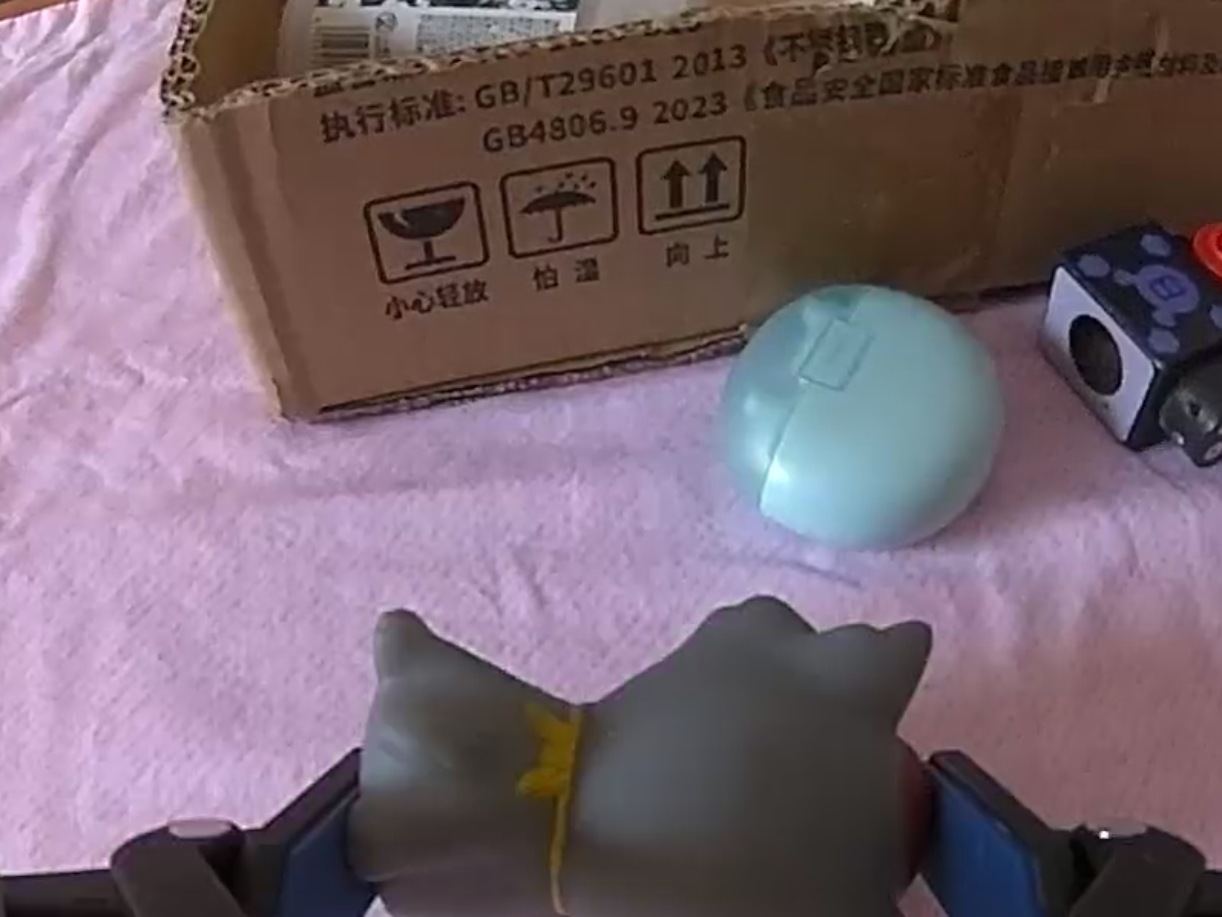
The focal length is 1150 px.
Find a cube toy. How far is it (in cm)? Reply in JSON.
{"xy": [1179, 345], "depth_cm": 20.3}
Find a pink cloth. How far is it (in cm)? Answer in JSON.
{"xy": [62, 545], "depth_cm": 20.6}
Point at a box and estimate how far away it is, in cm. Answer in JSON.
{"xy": [673, 163], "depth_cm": 19.7}
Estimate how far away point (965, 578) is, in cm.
20.1
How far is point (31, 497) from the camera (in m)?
0.215
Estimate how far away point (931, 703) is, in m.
0.186
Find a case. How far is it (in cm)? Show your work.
Position in the image: (859, 414)
Edge pixels: (721, 418), (1003, 418)
Apparent span = 1003 - 721 = 282 px
Physical span ≈ 5.1 cm
Depth = focal length × physical span / apparent span = 1150 × 5.1 / 282 = 20.8 cm
